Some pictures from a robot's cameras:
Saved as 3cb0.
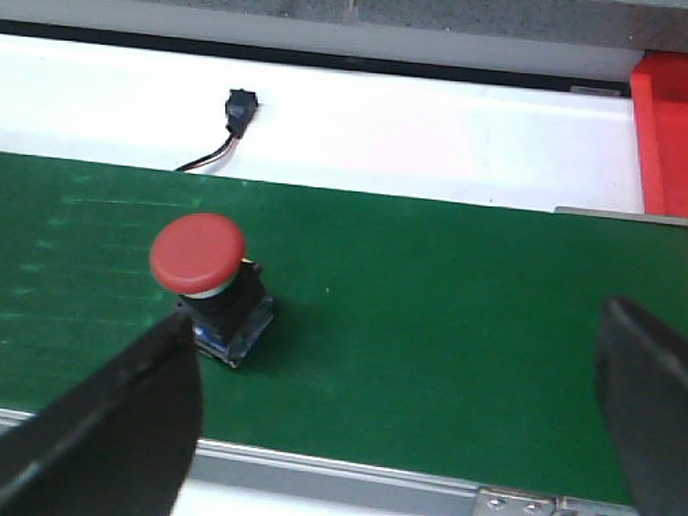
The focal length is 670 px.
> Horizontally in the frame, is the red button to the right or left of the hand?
Left
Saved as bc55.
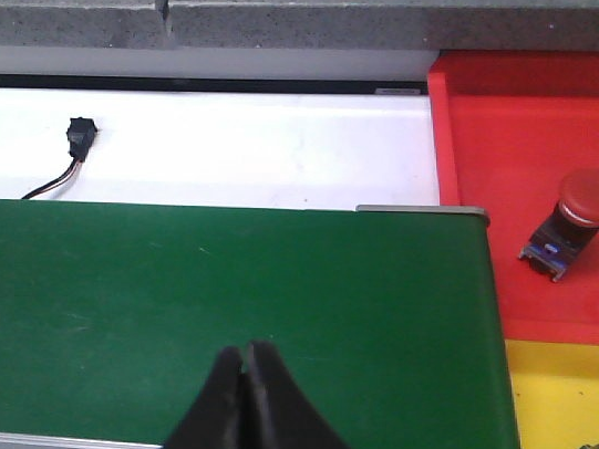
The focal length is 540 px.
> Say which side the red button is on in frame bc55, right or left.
Right
